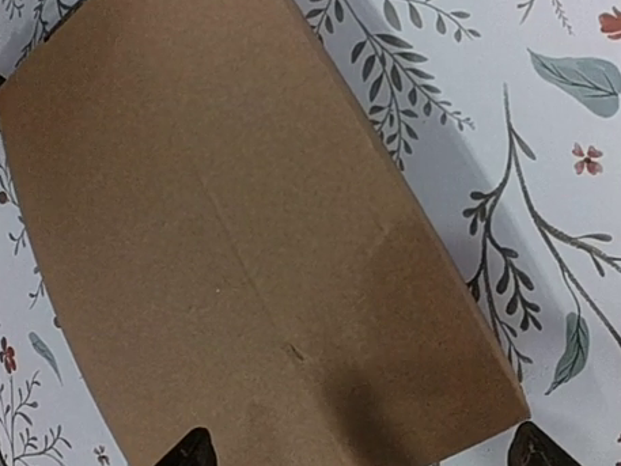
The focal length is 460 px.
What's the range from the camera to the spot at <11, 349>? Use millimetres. ~215mm
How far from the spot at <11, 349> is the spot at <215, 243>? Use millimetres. ~173mm
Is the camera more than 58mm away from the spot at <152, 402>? Yep
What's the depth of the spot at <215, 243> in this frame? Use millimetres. ~130mm
